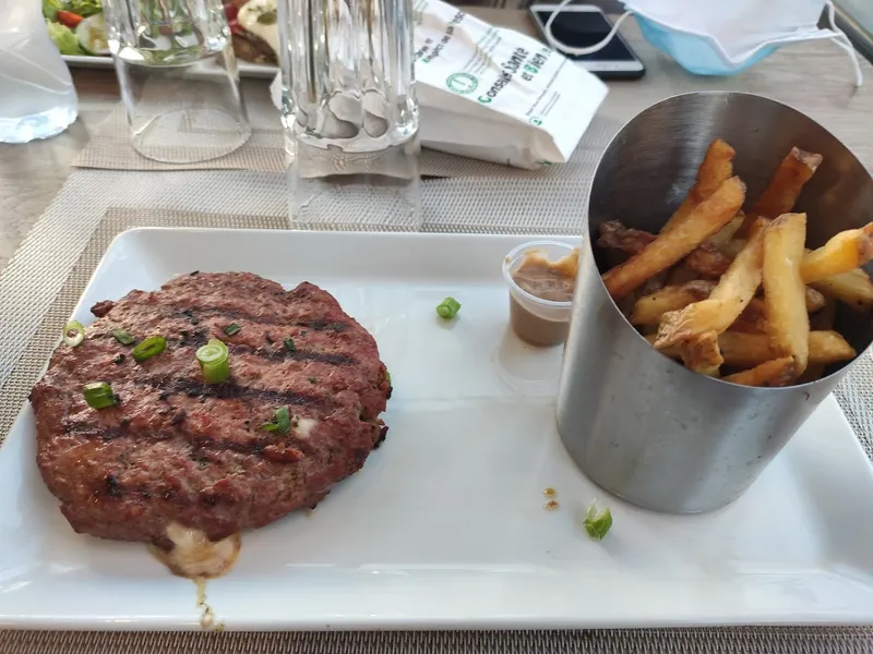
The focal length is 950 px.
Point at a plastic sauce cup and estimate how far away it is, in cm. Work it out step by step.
Location: (534, 307)
Edge pixels: (530, 241), (541, 344)
Size in pixels = sqrt((541 - 530)^2 + (344 - 241)^2) = 104 px
Real size: about 4.0 cm
Depth = focal length * real size / size in pixels = 950 * 4.0 / 104 = 36.5 cm
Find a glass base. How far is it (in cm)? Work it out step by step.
Location: (356, 188)
Edge pixels: (289, 188), (420, 189)
Size in pixels = sqrt((420 - 289)^2 + (189 - 188)^2) = 131 px
Real size: about 6.3 cm
Depth = focal length * real size / size in pixels = 950 * 6.3 / 131 = 45.7 cm
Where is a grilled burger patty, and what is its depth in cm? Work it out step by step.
Location: (204, 420)
Edge pixels: (37, 456), (381, 364)
Size in pixels = sqrt((381 - 37)^2 + (456 - 364)^2) = 356 px
Real size: about 11.4 cm
Depth = focal length * real size / size in pixels = 950 * 11.4 / 356 = 30.4 cm
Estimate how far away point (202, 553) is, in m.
0.288
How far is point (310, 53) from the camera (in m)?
0.418
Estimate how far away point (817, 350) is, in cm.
28.0
